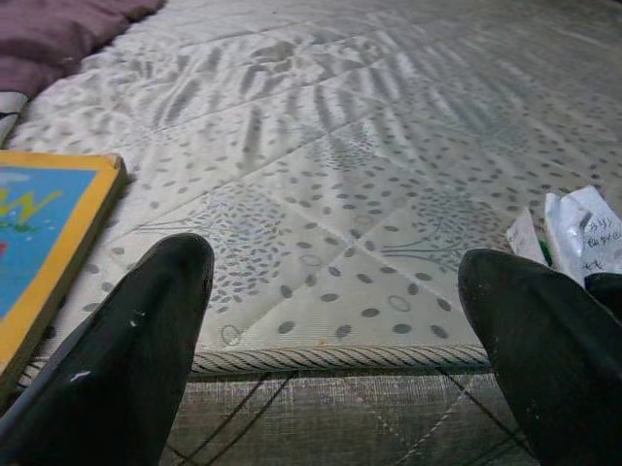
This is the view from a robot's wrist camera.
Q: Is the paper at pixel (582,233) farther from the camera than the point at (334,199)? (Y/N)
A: N.
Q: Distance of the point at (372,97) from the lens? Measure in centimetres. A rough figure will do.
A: About 41 centimetres.
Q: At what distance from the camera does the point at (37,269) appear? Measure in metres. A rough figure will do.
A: About 0.19 metres.
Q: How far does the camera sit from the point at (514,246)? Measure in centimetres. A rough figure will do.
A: About 24 centimetres.
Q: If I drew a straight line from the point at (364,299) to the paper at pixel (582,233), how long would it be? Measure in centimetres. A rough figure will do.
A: About 12 centimetres.
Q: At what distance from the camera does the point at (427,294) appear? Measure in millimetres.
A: About 203 millimetres.
